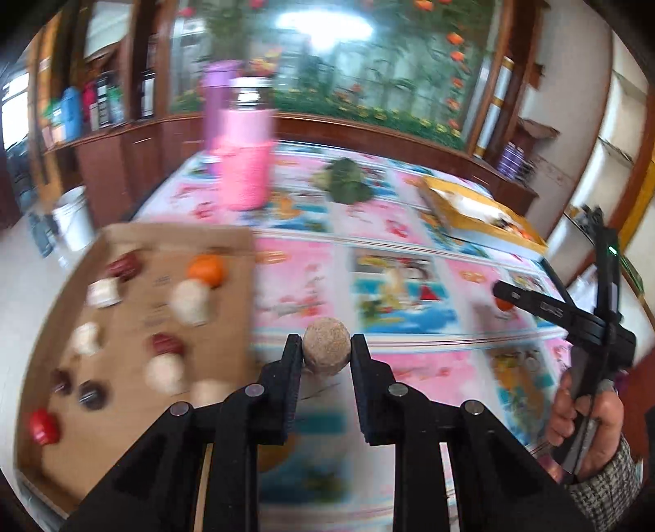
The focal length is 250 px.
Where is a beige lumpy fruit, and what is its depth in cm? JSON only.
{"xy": [326, 340], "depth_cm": 11.8}
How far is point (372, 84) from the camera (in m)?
1.039
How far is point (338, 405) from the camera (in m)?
0.178
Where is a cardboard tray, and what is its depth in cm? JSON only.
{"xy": [139, 405], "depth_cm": 13.4}
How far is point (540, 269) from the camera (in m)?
0.408
